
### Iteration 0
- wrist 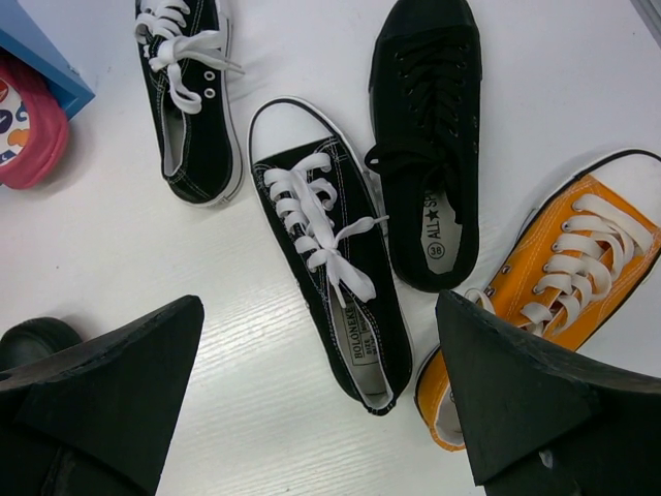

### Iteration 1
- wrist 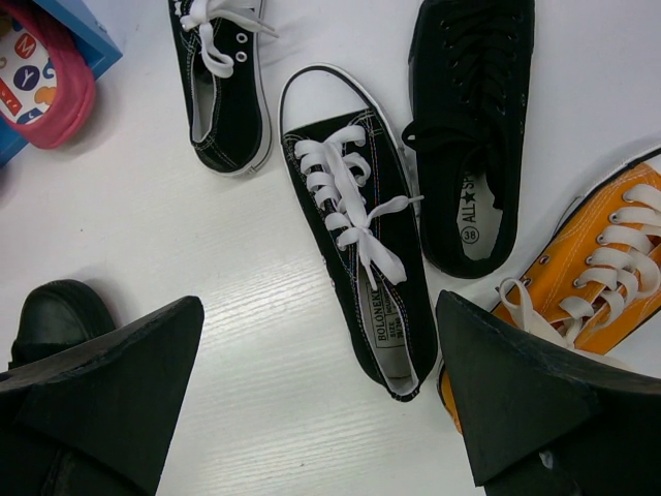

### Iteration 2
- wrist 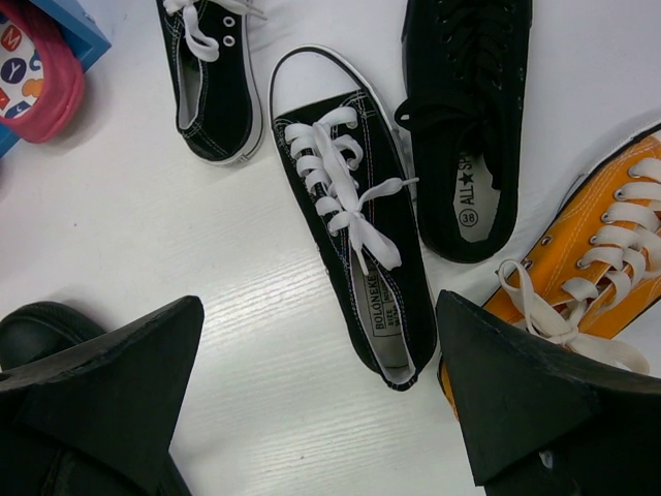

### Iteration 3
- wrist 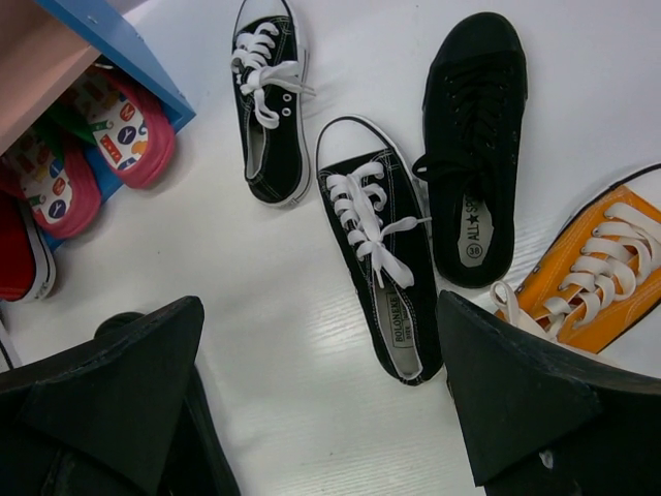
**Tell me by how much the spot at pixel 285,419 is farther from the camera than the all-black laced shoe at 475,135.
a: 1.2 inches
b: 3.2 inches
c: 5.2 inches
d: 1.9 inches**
b

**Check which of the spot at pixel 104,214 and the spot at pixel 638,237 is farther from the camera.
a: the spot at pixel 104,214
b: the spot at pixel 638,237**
a

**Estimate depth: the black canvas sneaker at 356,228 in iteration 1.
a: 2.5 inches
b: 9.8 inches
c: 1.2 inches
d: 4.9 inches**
b

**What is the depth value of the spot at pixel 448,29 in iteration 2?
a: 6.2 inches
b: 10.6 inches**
b

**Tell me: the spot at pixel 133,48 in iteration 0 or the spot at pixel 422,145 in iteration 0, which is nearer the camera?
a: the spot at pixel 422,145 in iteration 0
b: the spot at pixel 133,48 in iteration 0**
a

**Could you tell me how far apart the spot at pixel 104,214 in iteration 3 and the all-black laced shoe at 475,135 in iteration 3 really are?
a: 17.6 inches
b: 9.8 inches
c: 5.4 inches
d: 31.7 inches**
a

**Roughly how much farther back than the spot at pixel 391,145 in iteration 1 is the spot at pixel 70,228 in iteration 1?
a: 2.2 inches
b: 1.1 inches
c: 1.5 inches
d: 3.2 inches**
d

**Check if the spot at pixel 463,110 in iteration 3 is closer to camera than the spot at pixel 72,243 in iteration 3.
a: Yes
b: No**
a

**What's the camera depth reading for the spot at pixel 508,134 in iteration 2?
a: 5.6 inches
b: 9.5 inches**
b

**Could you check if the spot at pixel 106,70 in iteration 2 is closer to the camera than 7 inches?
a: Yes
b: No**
b

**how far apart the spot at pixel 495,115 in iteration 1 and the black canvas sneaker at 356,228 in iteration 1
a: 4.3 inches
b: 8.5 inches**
a

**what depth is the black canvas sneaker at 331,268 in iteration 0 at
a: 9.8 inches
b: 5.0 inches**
a

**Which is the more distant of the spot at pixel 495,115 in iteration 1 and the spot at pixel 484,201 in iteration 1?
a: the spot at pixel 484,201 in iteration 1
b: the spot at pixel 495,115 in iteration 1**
a

